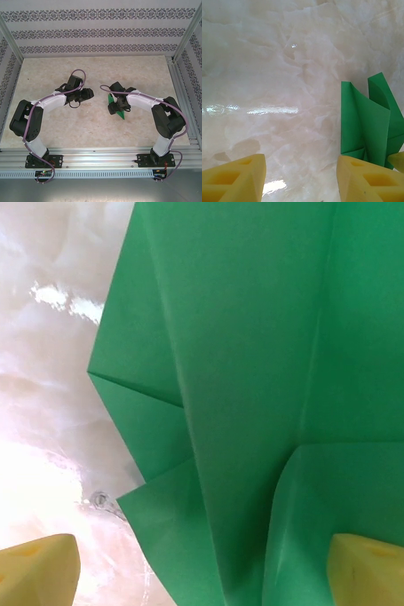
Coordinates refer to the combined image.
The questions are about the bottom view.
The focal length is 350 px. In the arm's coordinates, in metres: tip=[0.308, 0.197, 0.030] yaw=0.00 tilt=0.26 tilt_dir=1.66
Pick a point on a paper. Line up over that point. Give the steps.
Paper: at (273, 380)
Going straight down, the gripper lands at: (204, 526)
Error right in the image ≈ 0.017 m
Error up in the image ≈ 0.045 m
Image right, in the arm's axes = (cos(yaw), sin(yaw)) = (cos(0.00), sin(0.00)) = (1.000, 0.000)
Image up, in the arm's axes = (-sin(yaw), cos(yaw)) = (0.000, 1.000)
Move = error right · image right + error up · image up = 0.017 · (1.000, 0.000) + 0.045 · (0.000, 1.000) = (0.017, 0.045) m
Goal = tip + move = (0.308, 0.197) + (0.017, 0.045) = (0.325, 0.242) m
Distance to move = √(0.017² + 0.045²) = 0.048 m
Lined up to begin with (within 0.02 m)? 0.048 ≥ 0.02, so no
